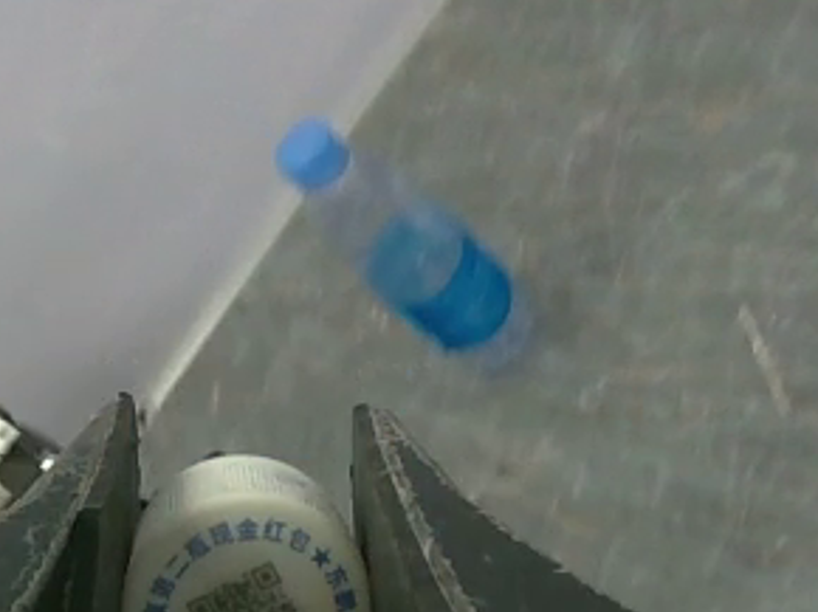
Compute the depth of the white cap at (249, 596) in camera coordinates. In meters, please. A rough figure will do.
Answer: The camera is 0.10 meters from the white cap at (249, 596).
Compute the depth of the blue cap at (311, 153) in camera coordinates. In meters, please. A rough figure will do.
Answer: The camera is 0.54 meters from the blue cap at (311, 153).
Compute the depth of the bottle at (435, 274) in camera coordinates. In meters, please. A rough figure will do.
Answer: The camera is 0.60 meters from the bottle at (435, 274).
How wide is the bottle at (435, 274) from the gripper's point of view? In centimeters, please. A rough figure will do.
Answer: It measures about 6 centimeters.
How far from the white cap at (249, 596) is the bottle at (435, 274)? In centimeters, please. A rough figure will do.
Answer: Somewhere around 51 centimeters.
